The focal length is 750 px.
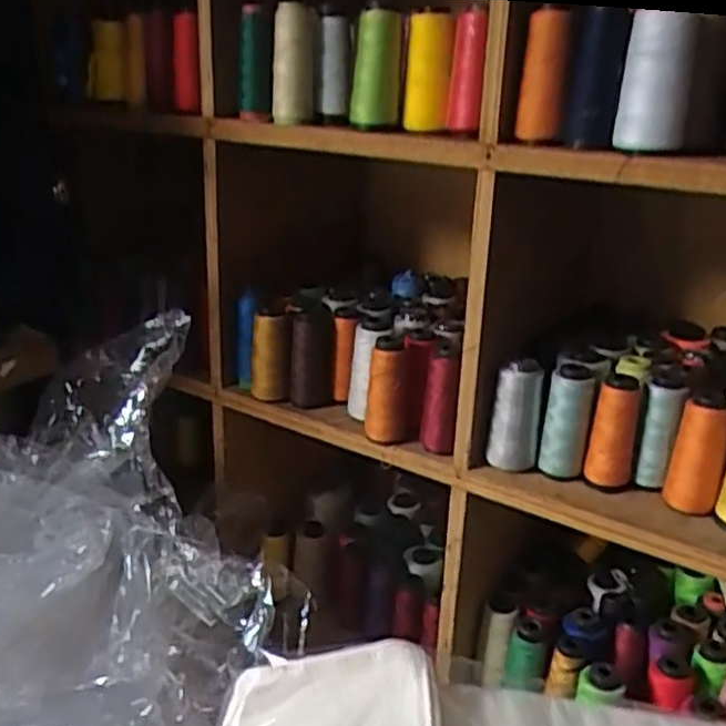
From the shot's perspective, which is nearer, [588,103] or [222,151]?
[588,103]

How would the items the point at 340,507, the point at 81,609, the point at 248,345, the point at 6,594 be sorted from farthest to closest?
the point at 340,507, the point at 248,345, the point at 81,609, the point at 6,594

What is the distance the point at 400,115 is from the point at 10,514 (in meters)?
0.55

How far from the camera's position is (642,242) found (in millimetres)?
795

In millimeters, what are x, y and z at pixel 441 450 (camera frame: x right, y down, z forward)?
(82, 92, 786)

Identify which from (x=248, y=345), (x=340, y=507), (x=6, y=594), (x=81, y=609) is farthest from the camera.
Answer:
(x=340, y=507)

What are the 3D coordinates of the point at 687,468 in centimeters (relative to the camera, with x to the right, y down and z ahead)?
(29.7, 9.6, 68.6)

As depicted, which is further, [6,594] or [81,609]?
[81,609]

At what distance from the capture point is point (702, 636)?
0.84 m

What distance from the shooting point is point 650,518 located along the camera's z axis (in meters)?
0.70

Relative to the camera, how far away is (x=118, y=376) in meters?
0.84

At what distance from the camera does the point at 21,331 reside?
88.0 cm

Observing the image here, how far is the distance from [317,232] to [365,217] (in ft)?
0.20

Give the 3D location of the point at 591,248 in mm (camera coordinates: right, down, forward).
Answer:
(240, -120, 786)

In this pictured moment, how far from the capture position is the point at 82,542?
734 millimetres

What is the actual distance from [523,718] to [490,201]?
0.47 m

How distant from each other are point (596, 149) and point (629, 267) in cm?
25.1

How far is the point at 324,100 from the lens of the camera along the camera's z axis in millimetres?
761

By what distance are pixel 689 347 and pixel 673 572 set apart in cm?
31.8

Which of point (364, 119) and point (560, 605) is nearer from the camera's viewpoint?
point (364, 119)

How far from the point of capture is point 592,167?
1.980 ft

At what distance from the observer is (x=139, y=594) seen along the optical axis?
70.4 cm

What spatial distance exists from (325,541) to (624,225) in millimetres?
547
